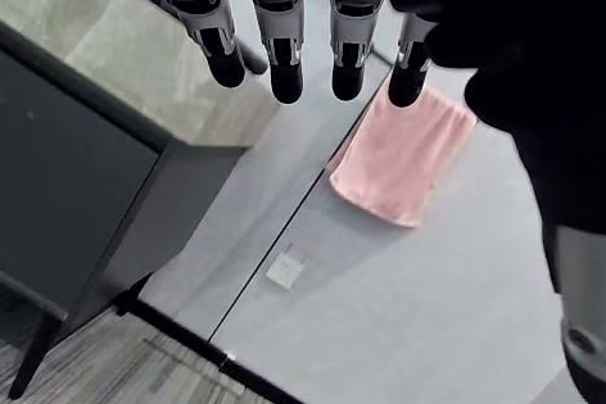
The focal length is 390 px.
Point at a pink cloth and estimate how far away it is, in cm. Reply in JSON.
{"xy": [399, 153], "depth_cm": 95.9}
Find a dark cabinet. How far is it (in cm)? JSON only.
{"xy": [46, 182], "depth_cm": 55.0}
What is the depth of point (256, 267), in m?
1.033
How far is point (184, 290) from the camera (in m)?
1.036
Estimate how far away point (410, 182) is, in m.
0.967
